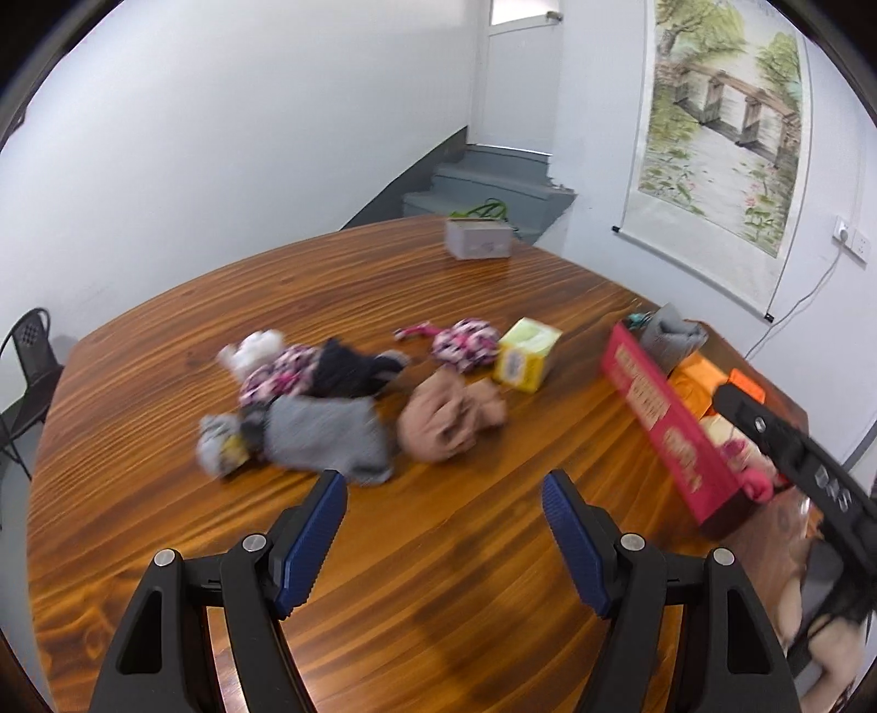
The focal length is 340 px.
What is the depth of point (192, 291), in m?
0.486
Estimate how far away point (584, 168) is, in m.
1.233
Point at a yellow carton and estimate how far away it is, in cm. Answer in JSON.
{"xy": [525, 360], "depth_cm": 29.7}
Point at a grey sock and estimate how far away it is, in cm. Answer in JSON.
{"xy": [308, 434], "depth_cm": 21.0}
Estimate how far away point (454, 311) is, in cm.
42.6
